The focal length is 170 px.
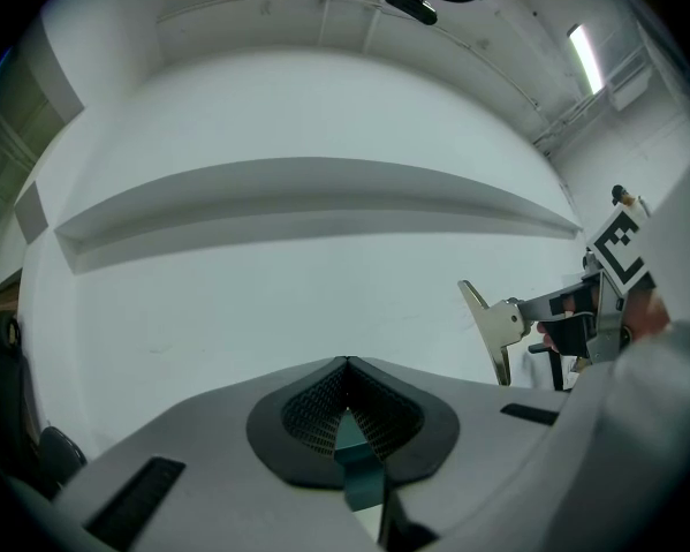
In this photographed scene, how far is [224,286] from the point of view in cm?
42.9

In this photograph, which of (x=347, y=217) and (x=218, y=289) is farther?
(x=347, y=217)

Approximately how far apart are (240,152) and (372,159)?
358 millimetres

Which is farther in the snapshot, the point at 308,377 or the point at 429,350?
the point at 429,350

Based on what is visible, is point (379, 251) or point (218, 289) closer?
point (218, 289)

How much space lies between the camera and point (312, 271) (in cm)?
49.4

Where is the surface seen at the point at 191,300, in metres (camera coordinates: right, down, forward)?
(-0.432, 0.072, 0.398)

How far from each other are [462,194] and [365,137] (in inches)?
19.88

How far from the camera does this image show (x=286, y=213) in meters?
0.518

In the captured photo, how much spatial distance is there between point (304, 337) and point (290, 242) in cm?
27.4

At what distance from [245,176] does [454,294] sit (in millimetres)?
783

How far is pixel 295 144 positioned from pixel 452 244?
664mm

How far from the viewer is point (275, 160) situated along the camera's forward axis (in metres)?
0.377

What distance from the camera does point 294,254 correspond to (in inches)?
19.48

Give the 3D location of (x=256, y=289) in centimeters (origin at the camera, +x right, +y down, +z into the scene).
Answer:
(-24.3, 3.9, 44.8)

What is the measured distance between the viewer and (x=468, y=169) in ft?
1.726

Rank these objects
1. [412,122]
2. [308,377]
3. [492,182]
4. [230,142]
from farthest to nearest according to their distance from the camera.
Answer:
1. [492,182]
2. [412,122]
3. [230,142]
4. [308,377]

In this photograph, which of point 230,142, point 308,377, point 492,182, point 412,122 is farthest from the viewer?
point 492,182

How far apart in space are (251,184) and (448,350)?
82.4cm

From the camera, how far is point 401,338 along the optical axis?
0.500m

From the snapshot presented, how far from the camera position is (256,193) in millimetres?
476

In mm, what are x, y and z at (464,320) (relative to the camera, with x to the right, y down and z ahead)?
(446, 171, 567)

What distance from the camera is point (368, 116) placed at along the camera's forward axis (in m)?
0.463
